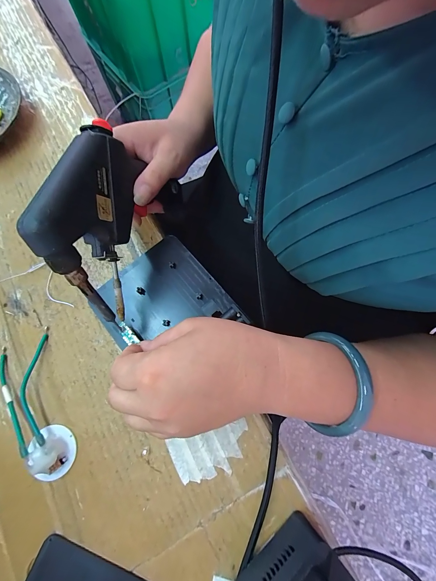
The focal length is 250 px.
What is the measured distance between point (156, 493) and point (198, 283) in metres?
0.185

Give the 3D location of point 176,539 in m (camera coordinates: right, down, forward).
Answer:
(-0.033, 0.198, 0.201)

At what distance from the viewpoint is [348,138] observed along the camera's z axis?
0.146m

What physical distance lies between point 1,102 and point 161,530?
514 millimetres

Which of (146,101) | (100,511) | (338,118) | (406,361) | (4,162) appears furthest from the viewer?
(146,101)

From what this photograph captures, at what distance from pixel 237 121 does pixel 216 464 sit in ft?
0.928

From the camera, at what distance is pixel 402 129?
12.6 cm

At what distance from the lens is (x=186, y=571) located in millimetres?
195

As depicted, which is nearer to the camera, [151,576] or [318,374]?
[318,374]

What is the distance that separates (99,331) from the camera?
0.253 metres

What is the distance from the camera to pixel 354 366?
16.9 centimetres

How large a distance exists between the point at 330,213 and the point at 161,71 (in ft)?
3.294

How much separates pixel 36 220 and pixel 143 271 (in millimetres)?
126

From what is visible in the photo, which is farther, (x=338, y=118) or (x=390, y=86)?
(x=338, y=118)

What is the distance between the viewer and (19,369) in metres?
0.243

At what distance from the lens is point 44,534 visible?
20.5 cm

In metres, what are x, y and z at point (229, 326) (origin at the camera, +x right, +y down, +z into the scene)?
(0.008, 0.024, 0.173)

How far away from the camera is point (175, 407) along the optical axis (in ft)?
0.487

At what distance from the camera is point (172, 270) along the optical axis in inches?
10.46

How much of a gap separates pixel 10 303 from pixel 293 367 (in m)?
0.288

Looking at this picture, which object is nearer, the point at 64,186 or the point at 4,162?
the point at 64,186

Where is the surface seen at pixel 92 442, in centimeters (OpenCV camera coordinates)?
(-11.1, 13.5, 22.3)

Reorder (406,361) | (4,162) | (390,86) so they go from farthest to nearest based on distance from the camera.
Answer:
(4,162) > (406,361) > (390,86)
